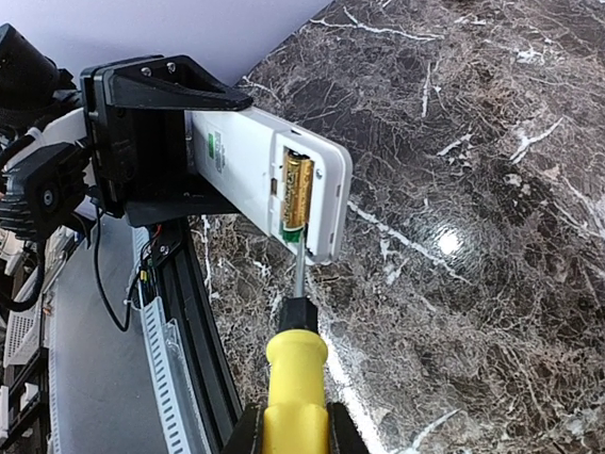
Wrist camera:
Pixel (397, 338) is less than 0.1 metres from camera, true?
no

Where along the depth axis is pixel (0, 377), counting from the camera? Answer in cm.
237.0 centimetres from the camera.

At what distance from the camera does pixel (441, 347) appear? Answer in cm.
That's 25.6 centimetres.

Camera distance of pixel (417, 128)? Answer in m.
Looks like 0.357 metres.

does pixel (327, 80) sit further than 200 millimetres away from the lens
yes

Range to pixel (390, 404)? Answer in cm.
25.7 centimetres or so.

